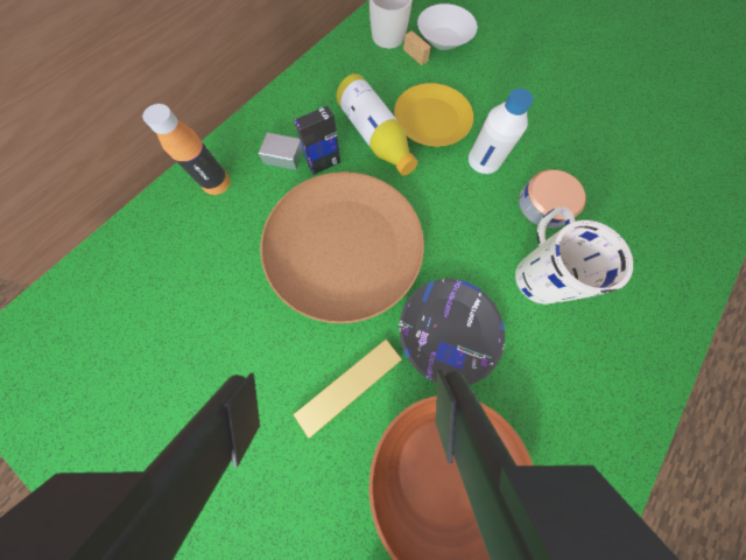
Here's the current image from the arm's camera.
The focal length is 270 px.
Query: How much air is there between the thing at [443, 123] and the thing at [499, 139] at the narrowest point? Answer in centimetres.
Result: 2.2 centimetres
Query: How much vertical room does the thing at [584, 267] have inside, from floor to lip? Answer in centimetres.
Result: 9.3 centimetres
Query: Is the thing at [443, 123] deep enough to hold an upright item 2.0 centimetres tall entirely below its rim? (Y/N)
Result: N
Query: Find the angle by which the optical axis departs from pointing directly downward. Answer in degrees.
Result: 16°
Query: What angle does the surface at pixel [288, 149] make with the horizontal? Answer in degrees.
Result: 1°
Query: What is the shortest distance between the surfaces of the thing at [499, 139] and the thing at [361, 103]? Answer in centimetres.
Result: 9.7 centimetres
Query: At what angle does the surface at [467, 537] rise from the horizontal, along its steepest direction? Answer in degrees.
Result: 42°
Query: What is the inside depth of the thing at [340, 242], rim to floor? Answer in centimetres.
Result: 2.5 centimetres
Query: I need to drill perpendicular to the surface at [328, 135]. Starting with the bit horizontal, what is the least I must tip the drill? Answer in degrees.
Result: 0°
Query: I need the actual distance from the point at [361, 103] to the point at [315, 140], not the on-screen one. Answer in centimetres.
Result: 10.5 centimetres
